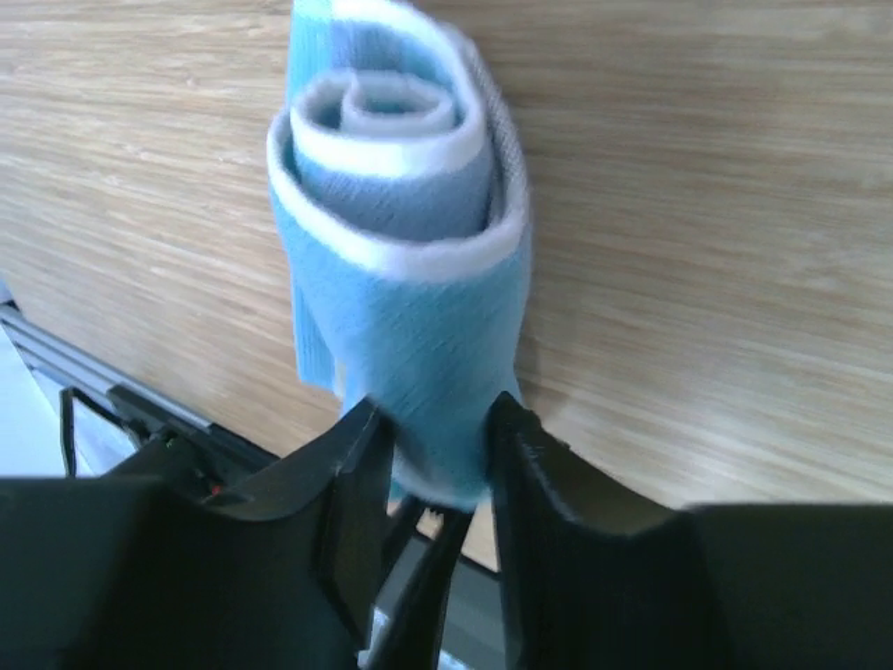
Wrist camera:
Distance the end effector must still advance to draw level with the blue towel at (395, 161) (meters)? 0.014
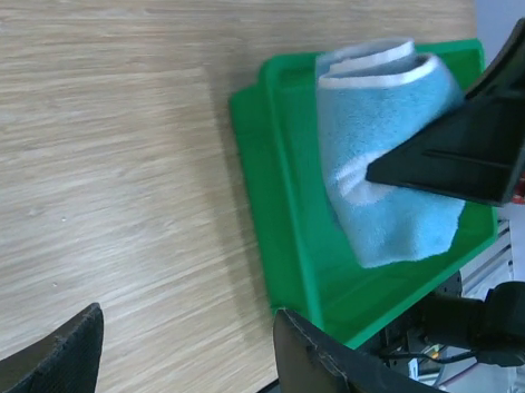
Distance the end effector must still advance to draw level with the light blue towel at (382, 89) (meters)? 0.164
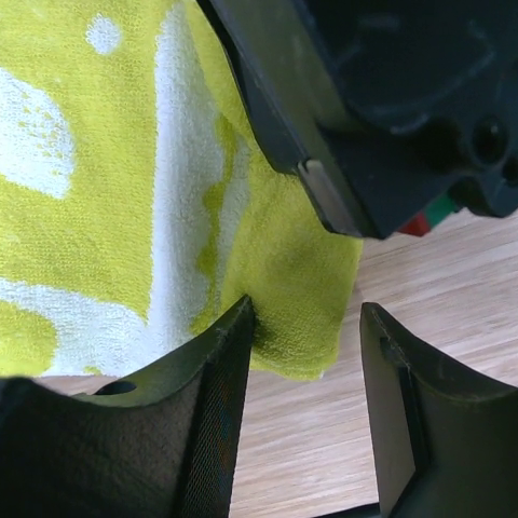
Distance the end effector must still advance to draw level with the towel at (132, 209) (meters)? 0.022
